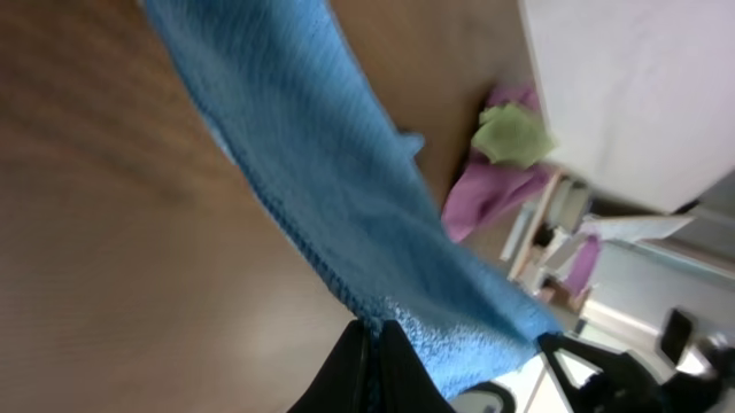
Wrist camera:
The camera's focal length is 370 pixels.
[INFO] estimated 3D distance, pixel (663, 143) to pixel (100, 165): 995 millimeters
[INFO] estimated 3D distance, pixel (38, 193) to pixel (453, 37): 352 millimeters
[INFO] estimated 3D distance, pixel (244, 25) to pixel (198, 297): 165 millimeters
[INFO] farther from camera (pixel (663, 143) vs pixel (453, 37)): pixel (663, 143)
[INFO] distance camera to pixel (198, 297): 238 millimeters
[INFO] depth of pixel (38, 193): 151 millimeters
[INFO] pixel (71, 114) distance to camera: 150 millimeters
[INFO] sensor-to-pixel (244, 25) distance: 187 millimeters
